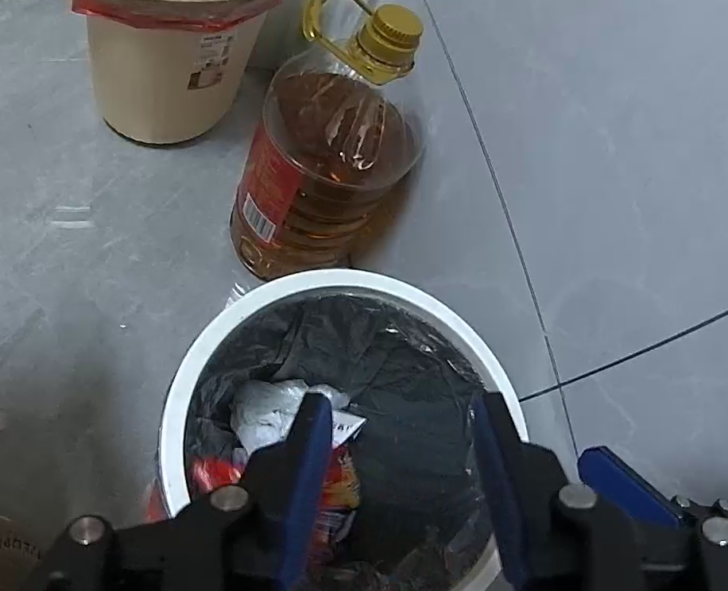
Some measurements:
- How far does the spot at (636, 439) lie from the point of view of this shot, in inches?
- The spot at (636, 439) appears at a camera distance of 10.1 inches.
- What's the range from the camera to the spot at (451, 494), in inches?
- Along the camera's viewing axis, the spot at (451, 494) is 14.0 inches out.
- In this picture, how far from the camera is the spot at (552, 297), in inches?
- The spot at (552, 297) sits 12.7 inches from the camera.
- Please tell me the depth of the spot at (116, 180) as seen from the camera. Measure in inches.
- In this image, the depth of the spot at (116, 180) is roughly 22.6 inches.
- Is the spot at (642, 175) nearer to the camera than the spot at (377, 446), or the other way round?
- Comparing the spot at (377, 446) and the spot at (642, 175), the smaller distance from the camera belongs to the spot at (642, 175).
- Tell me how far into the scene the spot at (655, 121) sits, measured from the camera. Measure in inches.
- In camera coordinates, the spot at (655, 121) has a depth of 9.2 inches.
